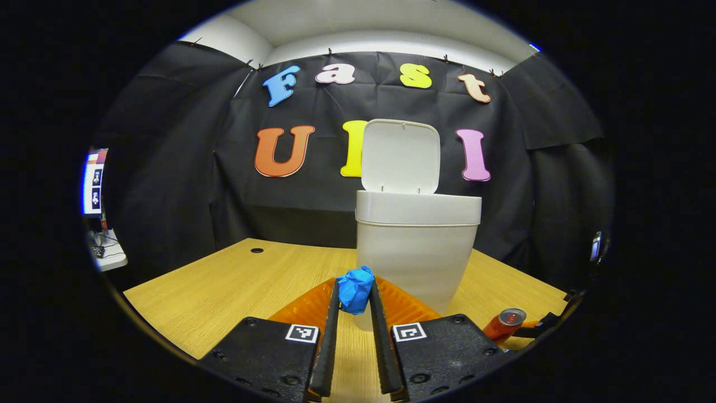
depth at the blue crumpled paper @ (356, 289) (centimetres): 12.4
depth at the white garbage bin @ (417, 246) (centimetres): 20.8
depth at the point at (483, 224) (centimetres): 68.5
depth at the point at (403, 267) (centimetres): 21.7
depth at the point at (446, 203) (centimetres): 19.7
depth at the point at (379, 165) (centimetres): 36.6
